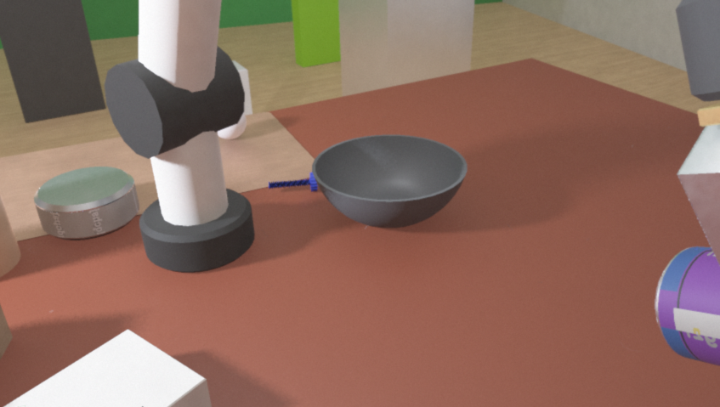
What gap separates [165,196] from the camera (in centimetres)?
49.4

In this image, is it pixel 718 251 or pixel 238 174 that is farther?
pixel 238 174

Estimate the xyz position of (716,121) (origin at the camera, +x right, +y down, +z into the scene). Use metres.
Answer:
(0.118, -0.027, 0.208)

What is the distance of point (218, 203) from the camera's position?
508 millimetres

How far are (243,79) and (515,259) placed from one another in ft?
5.71

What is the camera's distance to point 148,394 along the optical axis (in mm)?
352

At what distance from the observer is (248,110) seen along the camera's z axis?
2.16 meters

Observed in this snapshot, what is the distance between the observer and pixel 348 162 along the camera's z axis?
2.006 feet

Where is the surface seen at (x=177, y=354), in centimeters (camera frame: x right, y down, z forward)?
(-12.2, 10.1, 42.1)

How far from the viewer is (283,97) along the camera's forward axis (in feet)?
9.15

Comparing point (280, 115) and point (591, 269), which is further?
point (280, 115)

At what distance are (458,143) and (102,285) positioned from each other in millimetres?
409

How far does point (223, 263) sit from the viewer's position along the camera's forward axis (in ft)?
1.66

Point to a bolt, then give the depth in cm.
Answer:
(296, 183), 61.5 cm

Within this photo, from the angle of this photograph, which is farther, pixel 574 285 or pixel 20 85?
pixel 20 85

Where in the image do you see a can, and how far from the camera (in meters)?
(87, 203), 0.537 meters

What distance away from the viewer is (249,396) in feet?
1.27

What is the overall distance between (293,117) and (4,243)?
0.39 m

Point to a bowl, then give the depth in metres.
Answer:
(389,178), 0.618 metres

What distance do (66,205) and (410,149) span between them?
31.4cm
